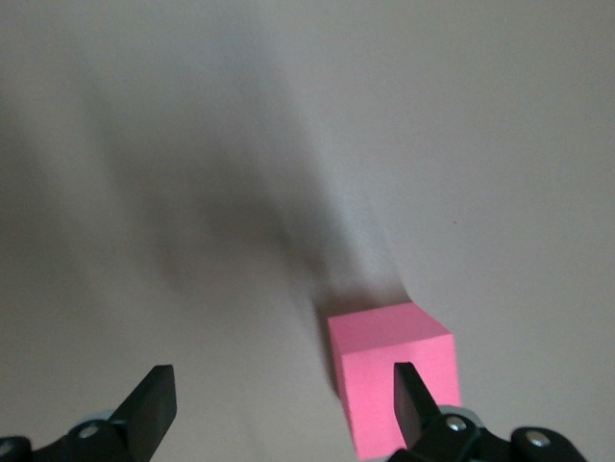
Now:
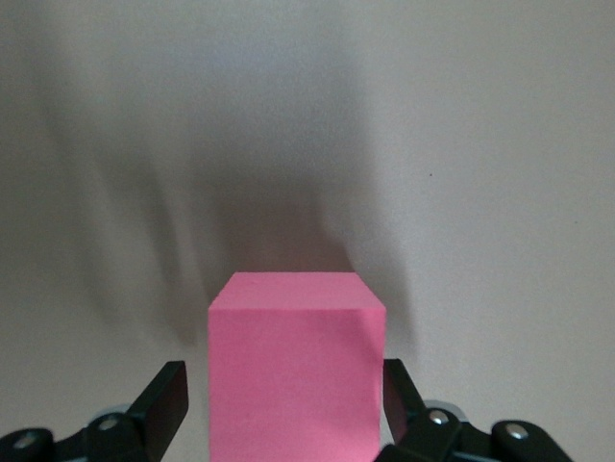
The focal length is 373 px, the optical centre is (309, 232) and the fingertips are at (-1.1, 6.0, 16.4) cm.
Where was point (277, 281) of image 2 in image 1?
[364, 322]
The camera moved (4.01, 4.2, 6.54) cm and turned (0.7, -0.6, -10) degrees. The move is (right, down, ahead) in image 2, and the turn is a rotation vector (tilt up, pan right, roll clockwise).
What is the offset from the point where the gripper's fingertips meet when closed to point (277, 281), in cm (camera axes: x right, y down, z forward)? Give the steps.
In image 1: (364, 322)
Lens distortion: small
With the camera's turn undone = (364, 322) rotated by (-0.7, 0.6, 10) degrees = (351, 336)
Parallax in x = 351 - 277 = 74 px
Pixels from centre = 351 - 309 = 42 px
Depth = (focal length · move right - pixels from centre · move ahead) / parallax = (373 · 4.01 - 42 · 6.54) / 74 = (1495.73 - 274.68) / 74 = 1221.05 / 74 = 16.5 cm
Right of the camera = (x - centre x) · depth / focal length = (277 - 309) · 16.5 / 373 = -1.4 cm
Down from the camera = (y - centre y) · depth / focal length = (281 - 232) · 16.5 / 373 = 2.2 cm
From the fingertips = (right, down, depth) - fingertips = (-1.4, 2.2, 16.5) - (-1.1, 6.0, 16.4) = (-0.3, -3.8, 0.1) cm
If I closed now, would that point be between the fingertips? no
